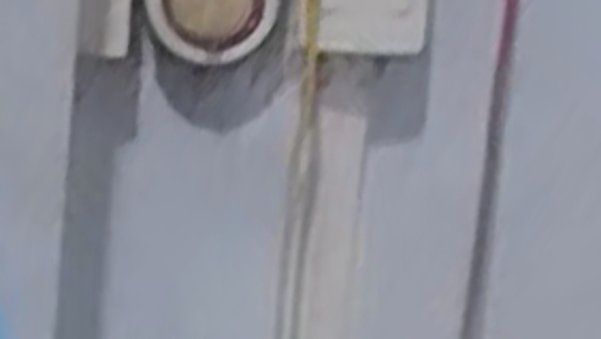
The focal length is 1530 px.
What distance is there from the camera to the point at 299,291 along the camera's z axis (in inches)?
36.79

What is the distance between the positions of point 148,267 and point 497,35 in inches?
9.96

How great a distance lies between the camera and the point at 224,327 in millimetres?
943

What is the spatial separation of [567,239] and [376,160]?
0.279 m

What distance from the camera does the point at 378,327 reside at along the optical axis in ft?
3.067

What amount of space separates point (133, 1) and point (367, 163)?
170 mm

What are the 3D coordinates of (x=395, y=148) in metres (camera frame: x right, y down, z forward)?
(0.056, -0.013, 0.913)

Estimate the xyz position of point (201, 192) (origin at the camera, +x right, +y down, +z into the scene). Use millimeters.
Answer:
(-60, 14, 924)

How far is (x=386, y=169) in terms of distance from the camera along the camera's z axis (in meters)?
0.916

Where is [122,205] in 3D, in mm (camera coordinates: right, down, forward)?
(-110, 22, 940)

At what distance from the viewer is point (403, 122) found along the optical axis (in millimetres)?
910

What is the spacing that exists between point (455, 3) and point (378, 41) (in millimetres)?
56

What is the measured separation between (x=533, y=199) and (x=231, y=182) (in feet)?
1.049

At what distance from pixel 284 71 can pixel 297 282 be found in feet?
0.439

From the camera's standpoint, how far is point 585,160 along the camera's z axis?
111.4 cm

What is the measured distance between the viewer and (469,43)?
90.3 cm

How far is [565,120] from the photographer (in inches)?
43.92

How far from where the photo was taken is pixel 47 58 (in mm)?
786
